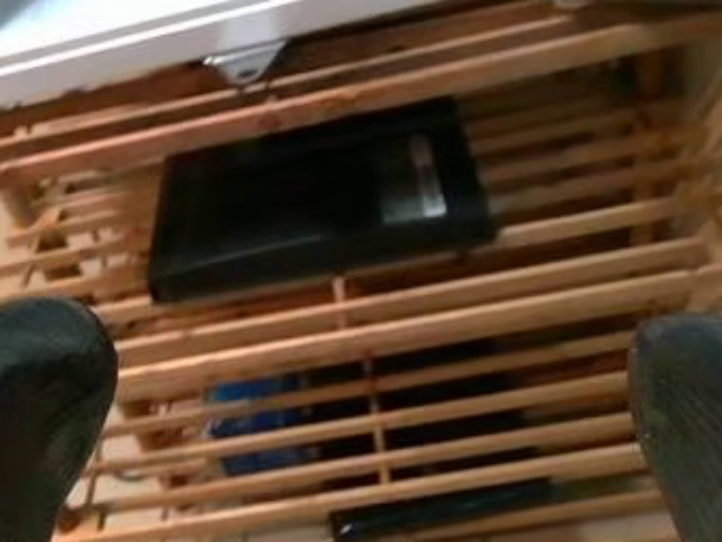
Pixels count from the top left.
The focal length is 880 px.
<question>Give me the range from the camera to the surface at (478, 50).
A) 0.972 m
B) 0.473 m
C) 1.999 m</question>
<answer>B</answer>
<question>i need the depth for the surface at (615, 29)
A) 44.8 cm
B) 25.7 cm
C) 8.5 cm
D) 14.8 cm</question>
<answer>A</answer>
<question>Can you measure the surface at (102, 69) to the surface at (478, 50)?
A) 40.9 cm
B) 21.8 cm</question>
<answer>B</answer>
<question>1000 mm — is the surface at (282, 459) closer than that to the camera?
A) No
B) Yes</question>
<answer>B</answer>
